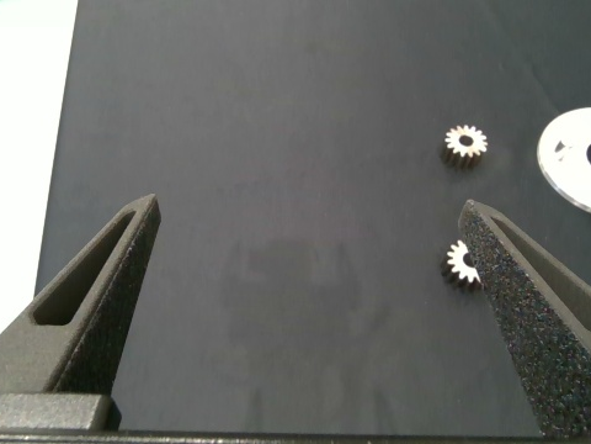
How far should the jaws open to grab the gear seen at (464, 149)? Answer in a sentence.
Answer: The width of the gear seen at (464, 149) is 1.6 in.
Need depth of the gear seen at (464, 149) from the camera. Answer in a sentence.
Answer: The gear seen at (464, 149) sits 16.2 in from the camera.
